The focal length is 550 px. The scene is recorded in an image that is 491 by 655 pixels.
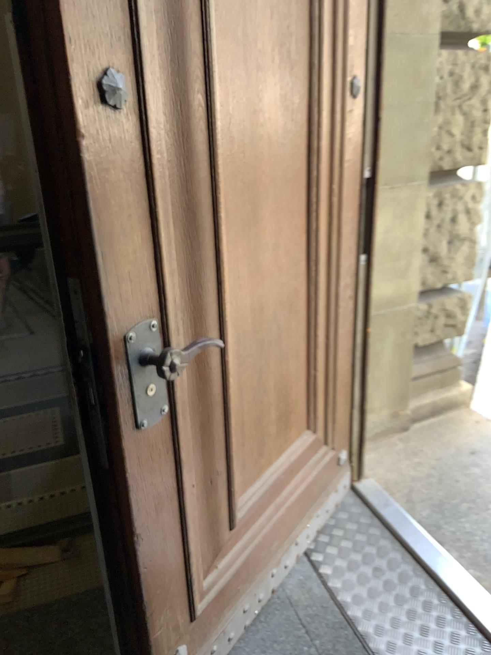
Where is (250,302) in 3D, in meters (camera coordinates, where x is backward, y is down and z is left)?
(-1.30, -0.06, -0.01)

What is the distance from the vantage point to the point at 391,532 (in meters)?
1.98

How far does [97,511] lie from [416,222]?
1672 mm

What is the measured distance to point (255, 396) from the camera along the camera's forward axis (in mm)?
1406

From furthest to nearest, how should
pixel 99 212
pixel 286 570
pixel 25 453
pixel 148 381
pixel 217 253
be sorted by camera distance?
pixel 25 453 > pixel 286 570 > pixel 217 253 > pixel 148 381 > pixel 99 212

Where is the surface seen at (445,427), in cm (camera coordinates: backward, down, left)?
(-260, 48, -93)

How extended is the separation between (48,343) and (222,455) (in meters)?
2.85

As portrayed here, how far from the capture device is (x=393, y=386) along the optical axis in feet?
8.05

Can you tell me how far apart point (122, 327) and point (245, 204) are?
43 cm

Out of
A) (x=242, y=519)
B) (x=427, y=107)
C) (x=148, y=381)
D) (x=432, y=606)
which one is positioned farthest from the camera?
(x=427, y=107)

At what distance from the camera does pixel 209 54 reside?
0.99 m

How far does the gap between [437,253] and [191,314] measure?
5.20 ft

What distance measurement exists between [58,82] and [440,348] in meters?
2.21

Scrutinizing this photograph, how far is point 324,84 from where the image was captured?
4.65 feet

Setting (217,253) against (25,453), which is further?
(25,453)

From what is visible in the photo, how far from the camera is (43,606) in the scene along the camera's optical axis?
5.90 feet

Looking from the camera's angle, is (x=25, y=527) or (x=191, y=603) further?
(x=25, y=527)

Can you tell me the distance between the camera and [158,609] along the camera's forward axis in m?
1.21

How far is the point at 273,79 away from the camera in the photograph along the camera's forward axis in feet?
4.02

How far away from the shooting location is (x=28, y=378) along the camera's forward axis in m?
3.31

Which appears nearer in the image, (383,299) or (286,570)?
(286,570)

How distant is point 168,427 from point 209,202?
46cm

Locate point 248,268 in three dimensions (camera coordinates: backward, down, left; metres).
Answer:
(-1.26, -0.13, 0.00)
